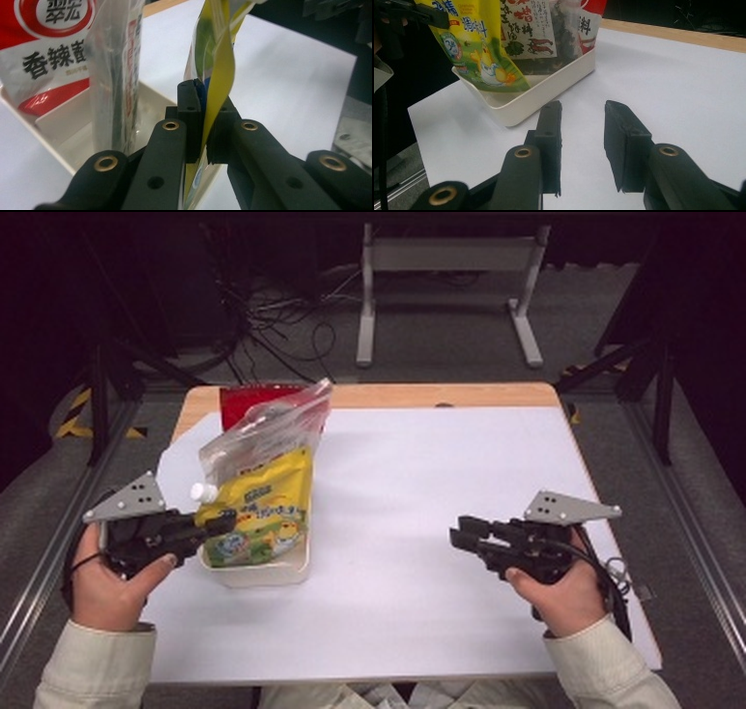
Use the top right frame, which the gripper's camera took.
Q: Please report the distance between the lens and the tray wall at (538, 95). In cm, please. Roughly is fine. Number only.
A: 34
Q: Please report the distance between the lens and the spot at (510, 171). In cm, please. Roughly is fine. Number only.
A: 6
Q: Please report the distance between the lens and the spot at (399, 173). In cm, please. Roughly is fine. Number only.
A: 131
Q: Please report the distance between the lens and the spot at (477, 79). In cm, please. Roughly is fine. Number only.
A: 32
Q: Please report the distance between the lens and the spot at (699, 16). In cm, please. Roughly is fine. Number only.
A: 174
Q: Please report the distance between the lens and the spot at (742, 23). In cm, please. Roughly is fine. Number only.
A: 148
